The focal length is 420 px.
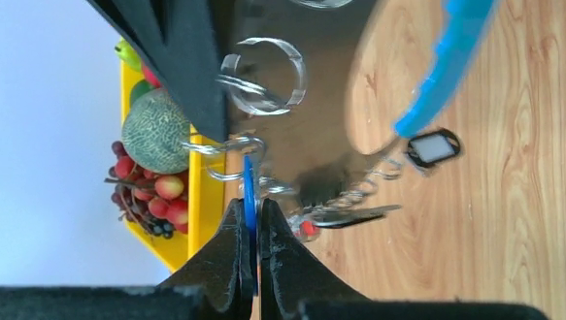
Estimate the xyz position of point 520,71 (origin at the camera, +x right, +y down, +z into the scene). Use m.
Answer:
(0.169, -0.063, 0.306)

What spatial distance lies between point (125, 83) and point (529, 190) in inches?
23.66

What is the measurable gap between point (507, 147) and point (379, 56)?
136mm

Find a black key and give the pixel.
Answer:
[433,148]

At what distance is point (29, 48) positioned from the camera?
0.662m

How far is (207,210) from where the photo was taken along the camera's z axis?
0.591 m

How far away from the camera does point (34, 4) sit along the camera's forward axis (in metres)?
0.665

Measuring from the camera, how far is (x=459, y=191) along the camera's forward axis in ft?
1.156

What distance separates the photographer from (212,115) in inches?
5.31

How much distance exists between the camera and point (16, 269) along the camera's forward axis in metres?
0.654

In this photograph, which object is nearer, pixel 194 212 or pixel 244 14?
pixel 244 14

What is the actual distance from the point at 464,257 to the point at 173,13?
32.5cm

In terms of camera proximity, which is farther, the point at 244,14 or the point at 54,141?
the point at 54,141

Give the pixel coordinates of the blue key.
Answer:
(249, 191)

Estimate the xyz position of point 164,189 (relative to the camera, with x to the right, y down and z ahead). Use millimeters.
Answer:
(-167, 41, 581)

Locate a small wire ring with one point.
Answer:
(240, 144)

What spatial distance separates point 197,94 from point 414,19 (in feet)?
0.933

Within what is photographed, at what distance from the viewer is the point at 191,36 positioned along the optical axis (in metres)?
0.117

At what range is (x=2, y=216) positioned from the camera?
64.0 cm

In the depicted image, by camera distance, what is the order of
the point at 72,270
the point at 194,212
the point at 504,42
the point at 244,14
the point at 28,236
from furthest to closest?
the point at 72,270
the point at 28,236
the point at 194,212
the point at 504,42
the point at 244,14
